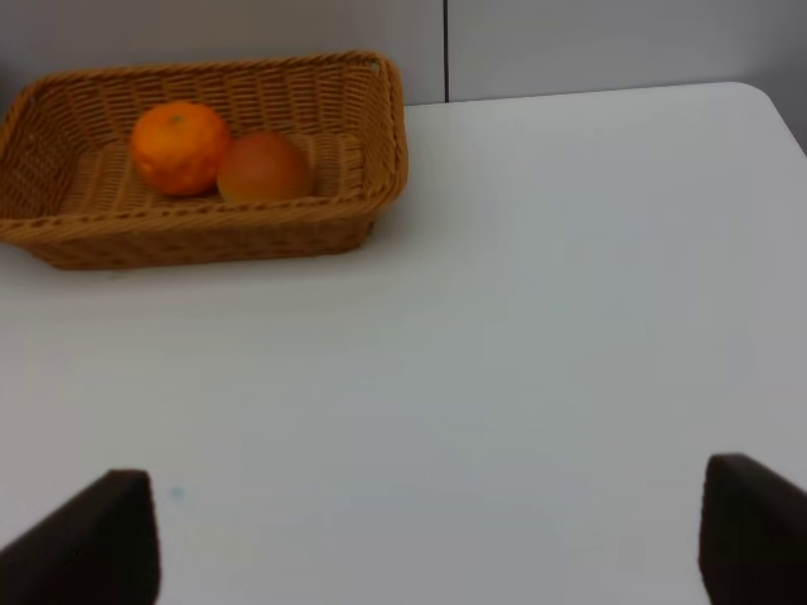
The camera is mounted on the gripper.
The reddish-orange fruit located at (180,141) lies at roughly 55.1 cm from the camera.
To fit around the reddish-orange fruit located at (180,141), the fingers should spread 6.6 cm.
